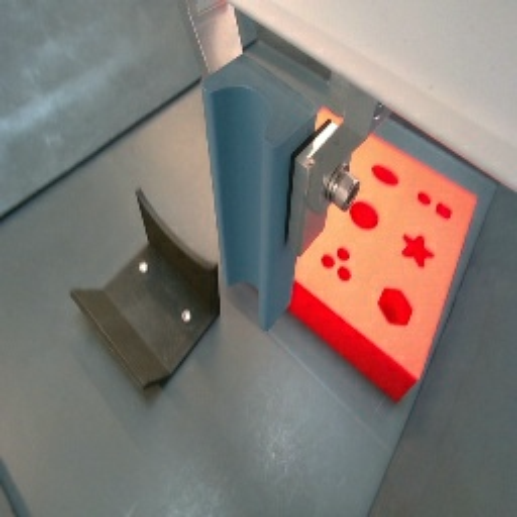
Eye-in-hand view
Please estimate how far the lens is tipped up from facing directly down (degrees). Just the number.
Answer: 37
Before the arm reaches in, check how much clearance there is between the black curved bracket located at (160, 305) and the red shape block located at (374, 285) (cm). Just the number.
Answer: 8.1
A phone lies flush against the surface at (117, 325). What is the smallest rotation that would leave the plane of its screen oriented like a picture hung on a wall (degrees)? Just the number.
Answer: 39
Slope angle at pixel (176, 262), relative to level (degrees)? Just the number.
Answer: 89
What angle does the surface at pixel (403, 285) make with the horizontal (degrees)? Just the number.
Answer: 1
